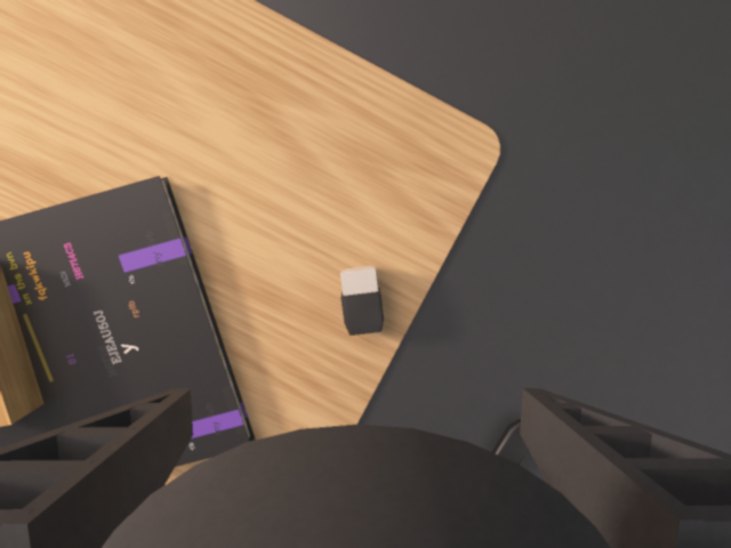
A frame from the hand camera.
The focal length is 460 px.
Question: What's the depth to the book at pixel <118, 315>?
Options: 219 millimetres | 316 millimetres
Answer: 219 millimetres

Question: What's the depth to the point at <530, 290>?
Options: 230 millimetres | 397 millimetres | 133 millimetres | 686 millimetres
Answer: 230 millimetres

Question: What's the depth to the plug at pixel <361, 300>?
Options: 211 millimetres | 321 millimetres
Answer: 211 millimetres

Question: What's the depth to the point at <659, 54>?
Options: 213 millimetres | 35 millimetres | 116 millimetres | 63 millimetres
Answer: 213 millimetres

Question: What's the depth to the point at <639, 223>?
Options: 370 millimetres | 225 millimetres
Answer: 225 millimetres

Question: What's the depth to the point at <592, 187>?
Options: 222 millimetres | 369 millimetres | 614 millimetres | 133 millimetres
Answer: 222 millimetres

